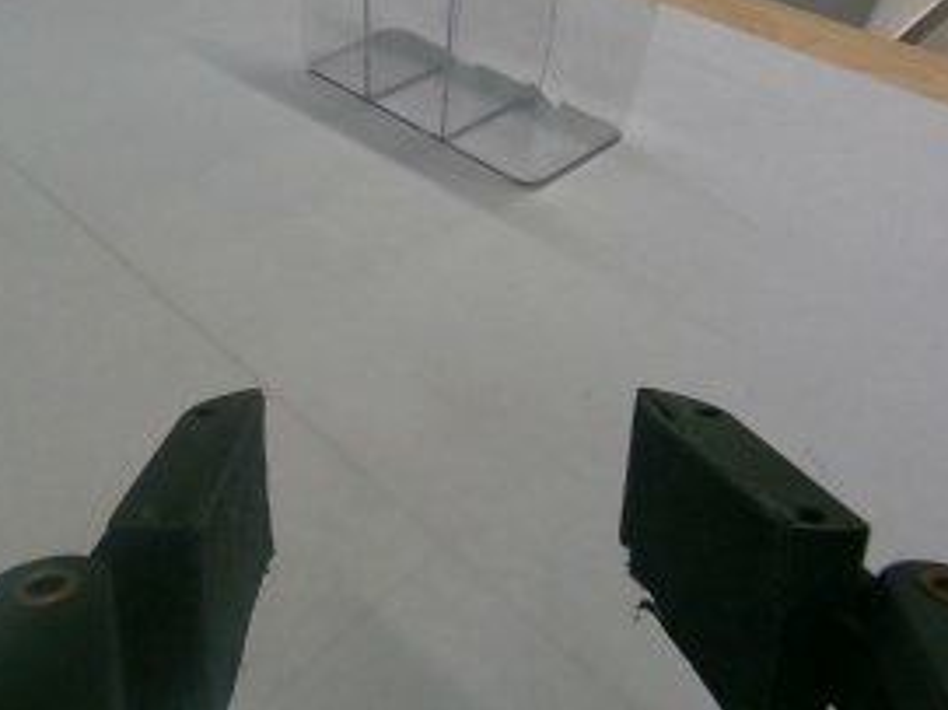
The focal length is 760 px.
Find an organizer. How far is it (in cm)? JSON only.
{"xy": [498, 64], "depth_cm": 25.9}
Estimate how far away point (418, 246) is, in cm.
24.8
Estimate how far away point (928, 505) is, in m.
0.18
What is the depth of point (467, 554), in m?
0.17
